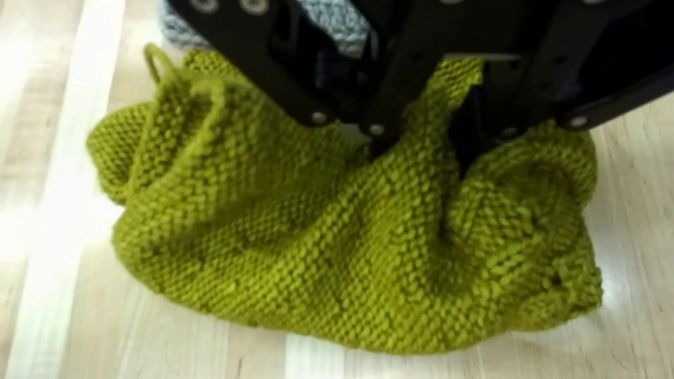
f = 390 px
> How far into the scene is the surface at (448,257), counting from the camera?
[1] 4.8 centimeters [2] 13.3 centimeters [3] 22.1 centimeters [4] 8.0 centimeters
[2] 13.3 centimeters
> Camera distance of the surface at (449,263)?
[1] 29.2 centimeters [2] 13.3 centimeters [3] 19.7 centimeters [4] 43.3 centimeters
[2] 13.3 centimeters
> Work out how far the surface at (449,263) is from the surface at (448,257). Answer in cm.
0.2 centimeters
